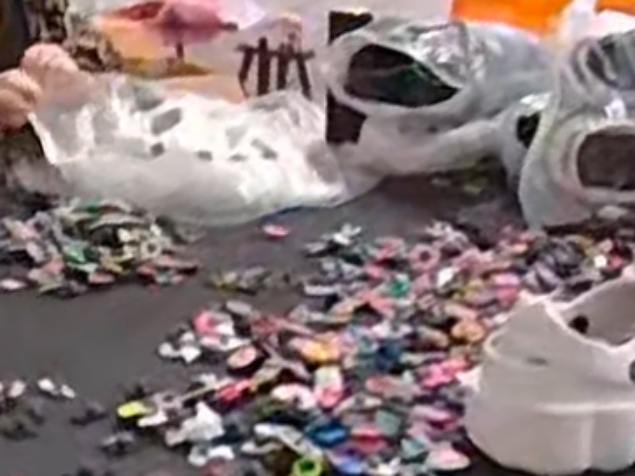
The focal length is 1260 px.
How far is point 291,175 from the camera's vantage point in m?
1.434

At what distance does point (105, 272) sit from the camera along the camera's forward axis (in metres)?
1.152

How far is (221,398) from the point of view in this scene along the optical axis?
35.35 inches

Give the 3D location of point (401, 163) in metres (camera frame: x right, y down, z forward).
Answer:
(0.107, -0.096, 1.624)

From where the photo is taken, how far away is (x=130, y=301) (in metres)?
1.096

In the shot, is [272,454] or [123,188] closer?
[272,454]

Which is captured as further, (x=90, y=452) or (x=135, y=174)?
(x=135, y=174)

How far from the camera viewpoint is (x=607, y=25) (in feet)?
4.427

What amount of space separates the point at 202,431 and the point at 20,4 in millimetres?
997

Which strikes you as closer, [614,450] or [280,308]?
[614,450]

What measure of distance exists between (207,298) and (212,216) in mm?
223

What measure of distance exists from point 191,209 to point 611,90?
0.460 meters

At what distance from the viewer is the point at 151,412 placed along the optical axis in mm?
857

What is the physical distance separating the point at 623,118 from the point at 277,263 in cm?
40.0

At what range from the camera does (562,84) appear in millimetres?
1343

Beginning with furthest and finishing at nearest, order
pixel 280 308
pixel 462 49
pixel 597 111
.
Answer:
pixel 462 49 > pixel 597 111 > pixel 280 308

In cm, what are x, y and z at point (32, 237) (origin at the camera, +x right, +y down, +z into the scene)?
(-27.8, 0.0, 121.2)

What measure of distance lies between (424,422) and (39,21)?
1.039m

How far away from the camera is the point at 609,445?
0.817 meters

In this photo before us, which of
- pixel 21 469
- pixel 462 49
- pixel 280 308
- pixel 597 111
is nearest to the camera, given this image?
pixel 21 469

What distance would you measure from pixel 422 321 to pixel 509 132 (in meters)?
0.457

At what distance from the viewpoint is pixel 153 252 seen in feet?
4.002

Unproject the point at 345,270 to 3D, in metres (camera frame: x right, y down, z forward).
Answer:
(0.026, 0.030, 1.197)
